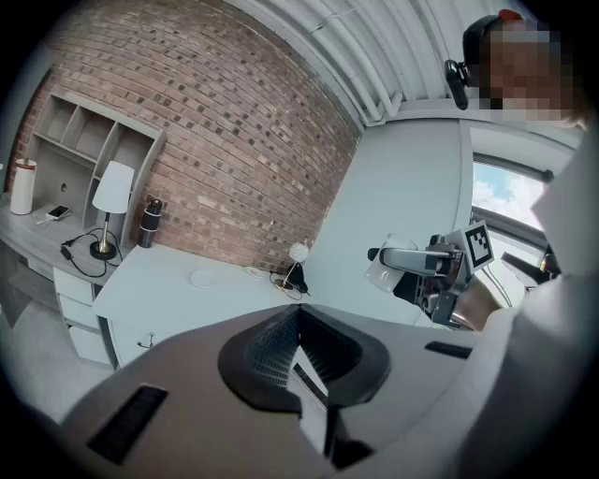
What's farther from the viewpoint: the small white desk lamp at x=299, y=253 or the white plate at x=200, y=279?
The small white desk lamp.
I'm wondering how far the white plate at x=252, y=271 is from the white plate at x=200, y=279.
Around 16.9 in.
